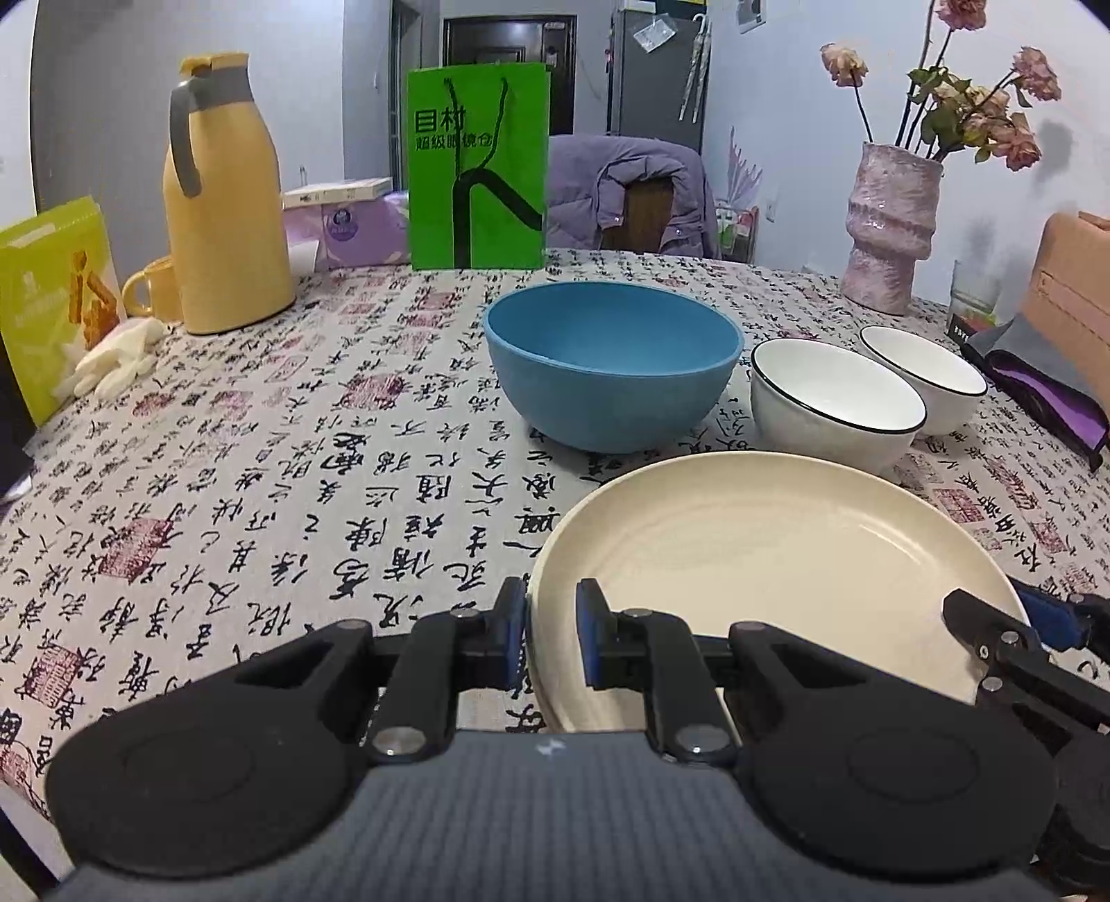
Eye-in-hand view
nearer the camera? the cream plate or the green paper bag
Answer in a sentence. The cream plate is in front.
nearer the camera? the yellow thermos or the blue bowl
Answer in a sentence. The blue bowl is in front.
What's the actual width across the blue bowl? Tell me briefly. Best guess: 125mm.
